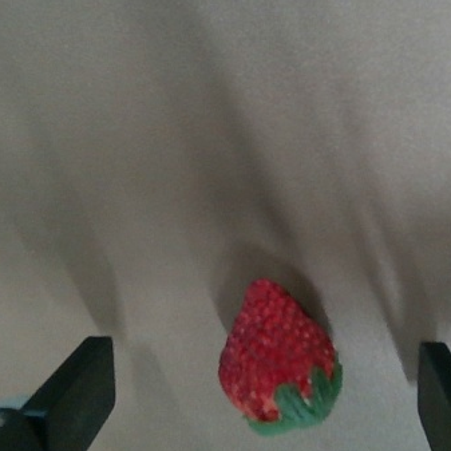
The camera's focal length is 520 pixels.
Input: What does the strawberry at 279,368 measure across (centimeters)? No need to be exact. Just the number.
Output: 3
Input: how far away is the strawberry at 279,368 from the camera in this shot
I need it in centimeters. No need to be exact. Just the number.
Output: 14
